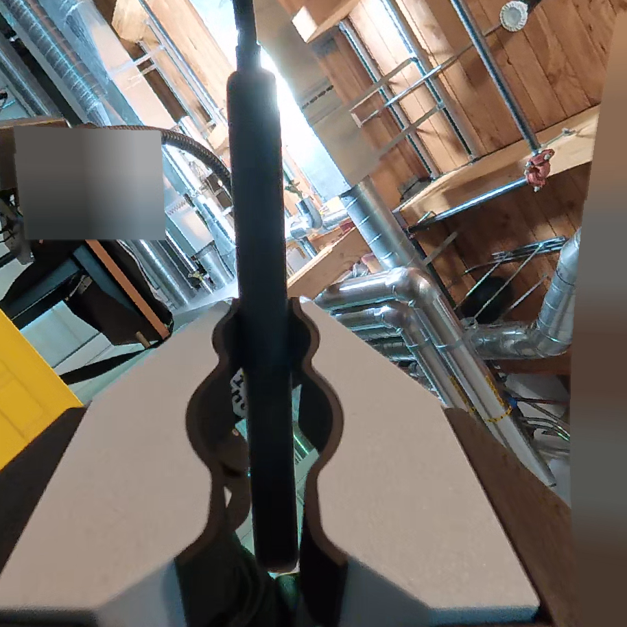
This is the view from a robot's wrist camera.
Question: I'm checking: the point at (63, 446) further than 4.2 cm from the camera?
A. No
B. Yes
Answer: B

